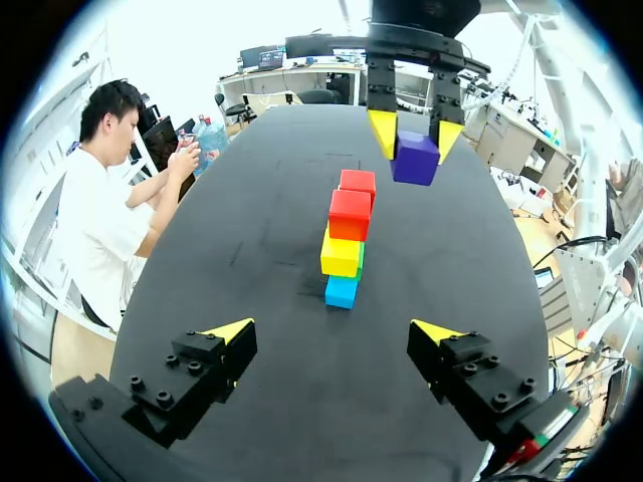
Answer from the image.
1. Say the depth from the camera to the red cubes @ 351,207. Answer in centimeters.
Roughly 16.0 cm from the viewpoint.
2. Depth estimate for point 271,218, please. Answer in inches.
Roughly 12.3 in from the viewpoint.
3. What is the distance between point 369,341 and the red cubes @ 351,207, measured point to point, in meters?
I get 0.144 m.
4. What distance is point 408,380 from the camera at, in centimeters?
The depth is 18.1 cm.
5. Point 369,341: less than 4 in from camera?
No.
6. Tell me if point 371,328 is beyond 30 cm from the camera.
No.
